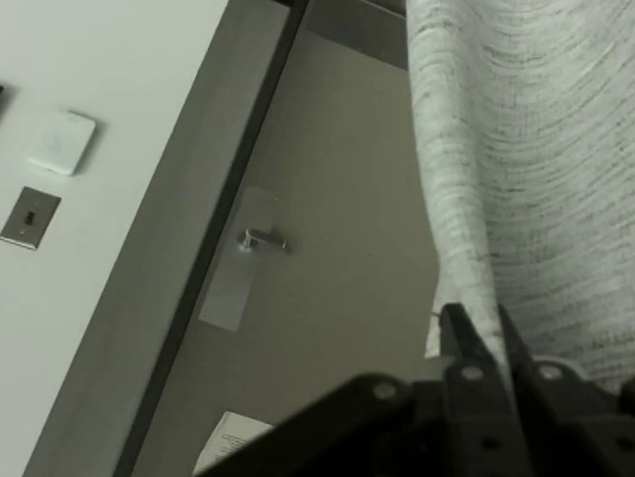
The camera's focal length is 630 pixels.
Find the distance between the switch at (30, 219) and the camera. (in meters) No need to be exact.
Approximately 1.3 meters.
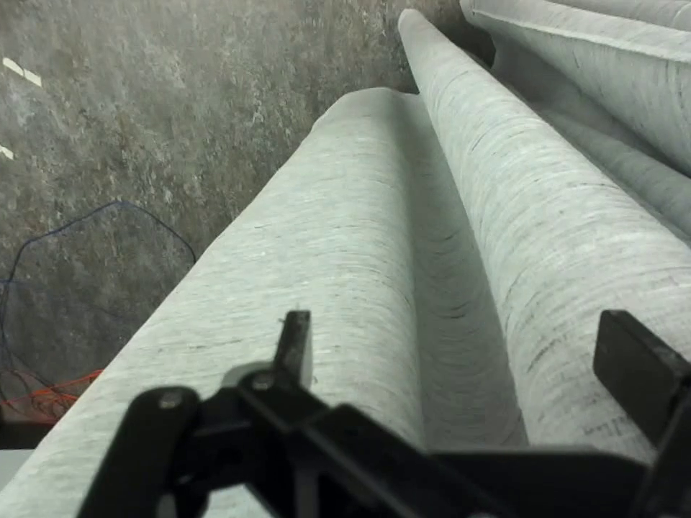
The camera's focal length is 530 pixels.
Find the distance between the mottled grey floor at (102, 143) and the camera. (in meters) No need to be exact.
Approximately 1.7 meters.
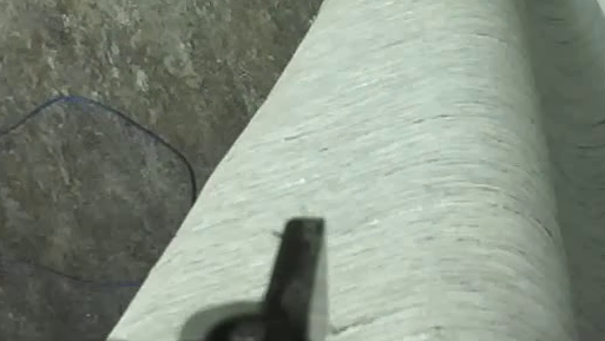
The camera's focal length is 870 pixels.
Find the distance between the point at (107, 303) and the camera. (in meters) No need to be exact.
Approximately 2.1 meters.
